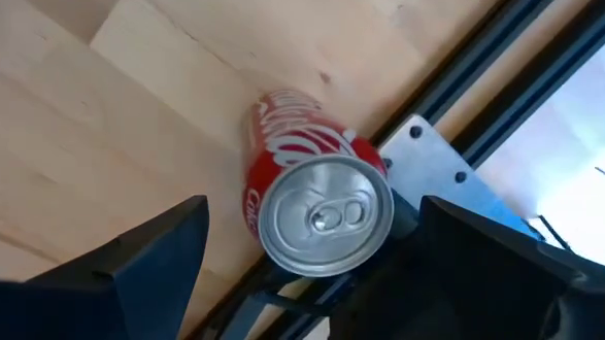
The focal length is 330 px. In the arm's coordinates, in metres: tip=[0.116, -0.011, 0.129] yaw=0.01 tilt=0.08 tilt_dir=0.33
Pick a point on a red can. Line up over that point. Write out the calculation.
Red can: pixel (320, 211)
Where the gripper would land: (313, 188)
Gap right in the picture: about 0.003 m
Gap up in the picture: about -0.010 m
Picture right, in the arm's axes = (cos(yaw), sin(yaw)) = (cos(0.01), sin(0.01)) = (1.000, 0.010)
Picture up, in the arm's axes = (-sin(yaw), cos(yaw)) = (-0.010, 1.000)
Move = gap right * picture right + gap up * picture up = 0.003 * (1.000, 0.010) + (-0.010) * (-0.010, 1.000) = (0.003, -0.010) m
Target = tip + move = (0.116, -0.011) + (0.003, -0.010) = (0.119, -0.021) m
Distance to move = sqrt(0.003^2 + (-0.010)^2) = 0.010 m
Lined up to begin with (within 0.02 m)? 0.010 < 0.02, so yes
